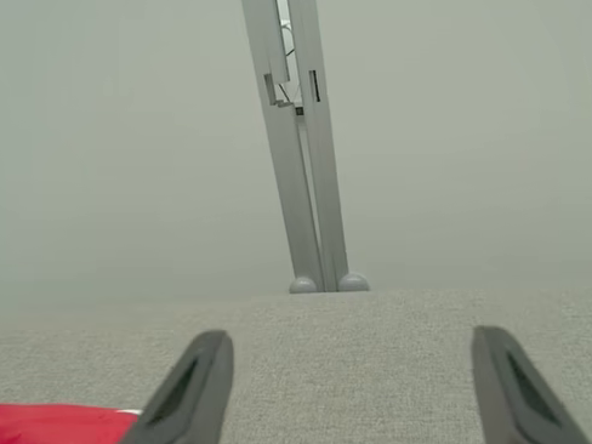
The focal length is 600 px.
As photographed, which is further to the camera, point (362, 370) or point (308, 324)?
point (308, 324)

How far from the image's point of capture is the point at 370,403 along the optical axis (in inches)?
13.14

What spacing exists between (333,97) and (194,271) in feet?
0.999

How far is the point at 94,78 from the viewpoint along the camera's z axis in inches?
30.01

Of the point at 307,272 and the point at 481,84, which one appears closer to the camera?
the point at 481,84

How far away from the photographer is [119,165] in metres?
0.798

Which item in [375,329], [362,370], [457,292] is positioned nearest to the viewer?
[362,370]

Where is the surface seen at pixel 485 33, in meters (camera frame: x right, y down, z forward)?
(0.201, -0.196, 0.647)

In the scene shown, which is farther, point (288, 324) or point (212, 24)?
point (212, 24)

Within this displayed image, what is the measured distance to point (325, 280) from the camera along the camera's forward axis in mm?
802

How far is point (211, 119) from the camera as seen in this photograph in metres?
0.749

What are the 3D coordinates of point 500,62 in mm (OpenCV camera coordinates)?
(220, -169, 654)

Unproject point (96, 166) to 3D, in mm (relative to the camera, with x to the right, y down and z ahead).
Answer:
(-256, -69, 806)

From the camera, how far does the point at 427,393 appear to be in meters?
0.333

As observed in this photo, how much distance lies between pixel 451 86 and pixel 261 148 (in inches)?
9.20

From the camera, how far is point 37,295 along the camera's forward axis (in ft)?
2.974

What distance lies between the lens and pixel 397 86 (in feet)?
2.254

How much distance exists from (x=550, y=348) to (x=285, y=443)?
17.6cm

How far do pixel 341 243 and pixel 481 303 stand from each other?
35.8 cm

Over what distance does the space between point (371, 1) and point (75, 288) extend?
0.564 meters

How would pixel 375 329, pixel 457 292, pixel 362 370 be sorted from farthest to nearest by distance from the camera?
pixel 457 292, pixel 375 329, pixel 362 370

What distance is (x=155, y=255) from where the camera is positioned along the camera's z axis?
0.836 metres

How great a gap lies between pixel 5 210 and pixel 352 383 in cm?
68.0
